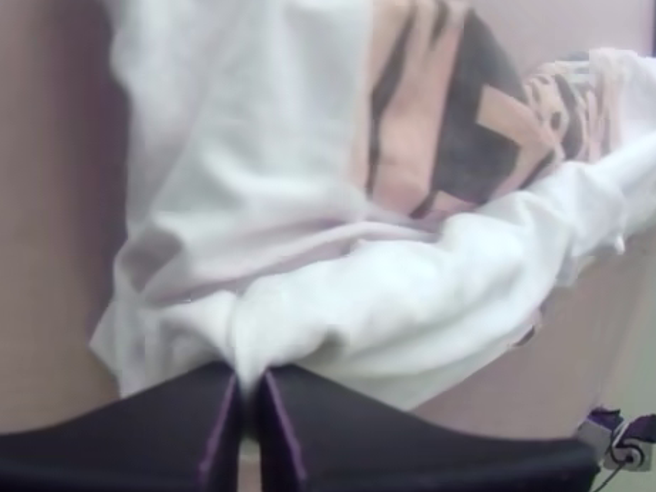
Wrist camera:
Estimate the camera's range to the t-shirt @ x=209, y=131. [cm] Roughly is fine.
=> About 11 cm from the camera.
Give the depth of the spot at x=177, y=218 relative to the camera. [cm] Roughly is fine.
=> Roughly 11 cm from the viewpoint.
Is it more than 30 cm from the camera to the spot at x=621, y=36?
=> yes
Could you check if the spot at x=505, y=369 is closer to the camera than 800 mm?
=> yes
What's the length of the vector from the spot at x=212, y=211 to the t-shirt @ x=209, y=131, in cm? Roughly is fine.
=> Roughly 2 cm in a straight line.
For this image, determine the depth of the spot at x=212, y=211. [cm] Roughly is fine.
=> About 11 cm.
